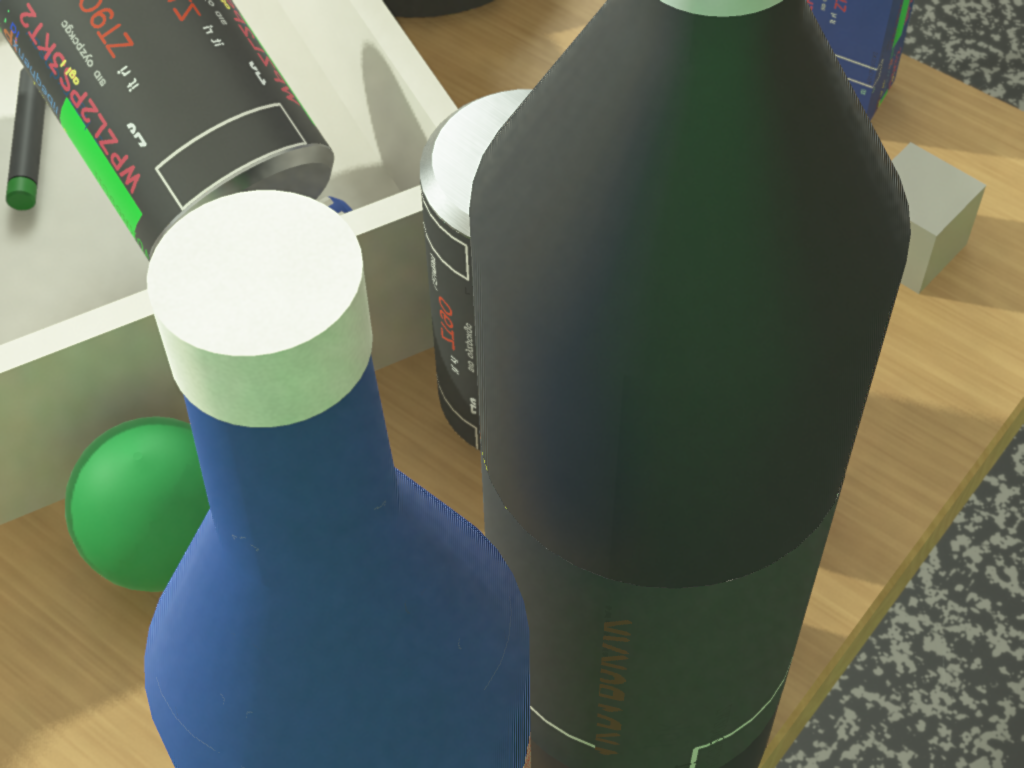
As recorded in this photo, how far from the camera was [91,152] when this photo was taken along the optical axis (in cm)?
54.2

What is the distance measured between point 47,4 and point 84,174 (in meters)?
0.118

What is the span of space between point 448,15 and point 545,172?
1.390ft

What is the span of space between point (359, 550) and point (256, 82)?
0.309m

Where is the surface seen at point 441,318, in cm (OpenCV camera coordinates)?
(-2.3, -2.1, 51.9)

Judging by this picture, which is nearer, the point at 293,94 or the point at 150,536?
the point at 150,536

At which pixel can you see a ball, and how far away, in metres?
(137, 501), 0.494 metres

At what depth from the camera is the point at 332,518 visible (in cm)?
25.2

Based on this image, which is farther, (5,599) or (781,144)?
(5,599)

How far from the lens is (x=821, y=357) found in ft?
0.982

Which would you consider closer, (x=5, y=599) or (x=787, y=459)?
(x=787, y=459)

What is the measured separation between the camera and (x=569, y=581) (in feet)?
1.213

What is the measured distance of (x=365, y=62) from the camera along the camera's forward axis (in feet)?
1.995

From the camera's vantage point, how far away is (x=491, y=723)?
0.992 ft

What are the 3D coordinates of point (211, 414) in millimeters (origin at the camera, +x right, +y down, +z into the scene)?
(-43, 4, 230)

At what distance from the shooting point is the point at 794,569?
375mm

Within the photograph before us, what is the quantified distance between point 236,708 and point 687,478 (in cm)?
10.0

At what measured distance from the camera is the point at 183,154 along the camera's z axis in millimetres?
523
